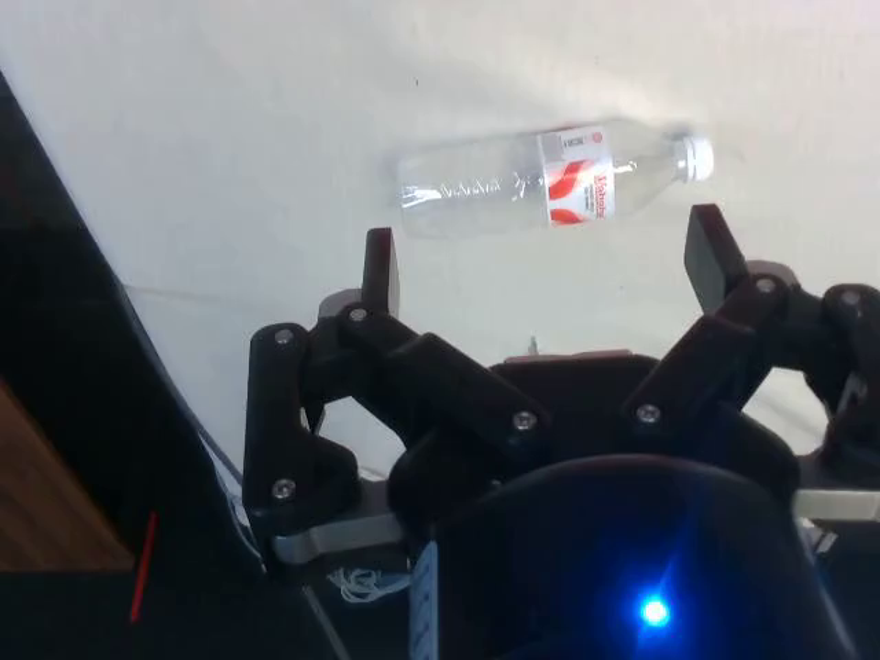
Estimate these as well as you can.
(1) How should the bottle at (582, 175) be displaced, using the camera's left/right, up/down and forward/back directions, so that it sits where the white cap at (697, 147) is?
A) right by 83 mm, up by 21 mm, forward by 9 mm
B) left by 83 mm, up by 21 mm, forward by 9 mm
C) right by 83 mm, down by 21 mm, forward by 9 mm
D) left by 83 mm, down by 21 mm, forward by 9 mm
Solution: A
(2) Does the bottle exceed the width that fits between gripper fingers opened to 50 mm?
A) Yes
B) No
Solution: A
